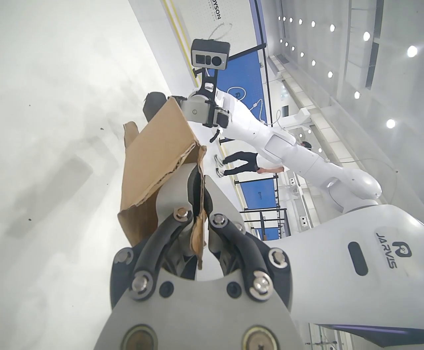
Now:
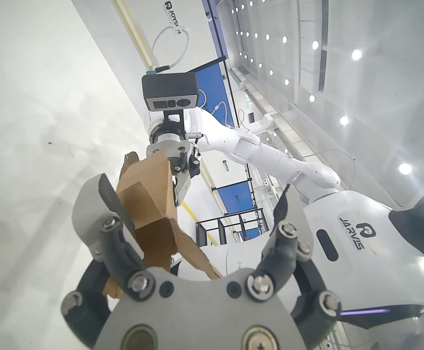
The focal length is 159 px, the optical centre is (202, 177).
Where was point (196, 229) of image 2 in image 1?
hidden
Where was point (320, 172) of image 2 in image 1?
[358, 181]
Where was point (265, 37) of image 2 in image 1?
[310, 24]
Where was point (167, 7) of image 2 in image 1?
out of view
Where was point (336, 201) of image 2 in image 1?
[374, 215]
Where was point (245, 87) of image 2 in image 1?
[283, 77]
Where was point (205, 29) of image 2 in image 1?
[246, 13]
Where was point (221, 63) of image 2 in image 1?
[260, 50]
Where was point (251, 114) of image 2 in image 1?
[286, 107]
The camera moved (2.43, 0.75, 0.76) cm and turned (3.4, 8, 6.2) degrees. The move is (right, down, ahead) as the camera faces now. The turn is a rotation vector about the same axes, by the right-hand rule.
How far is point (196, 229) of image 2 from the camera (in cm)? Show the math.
Same point in image 1: hidden, so can't triangulate
Depth by eye ≈ 253.2 cm
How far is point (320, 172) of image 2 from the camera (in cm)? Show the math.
Same point in image 1: (358, 181)
Lens distortion: too large to triangulate
Depth by eye ≈ 48.2 cm
